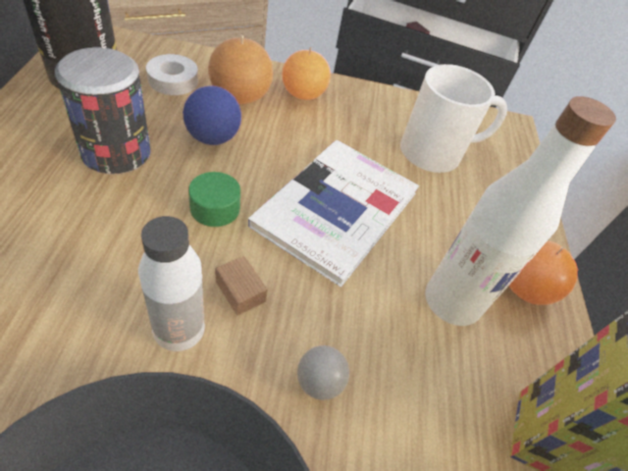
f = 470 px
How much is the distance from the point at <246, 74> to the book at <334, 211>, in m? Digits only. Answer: 0.207
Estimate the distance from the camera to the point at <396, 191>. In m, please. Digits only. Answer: 0.541
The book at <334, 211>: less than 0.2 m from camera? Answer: no
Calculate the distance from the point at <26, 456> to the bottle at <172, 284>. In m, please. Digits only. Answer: 0.147
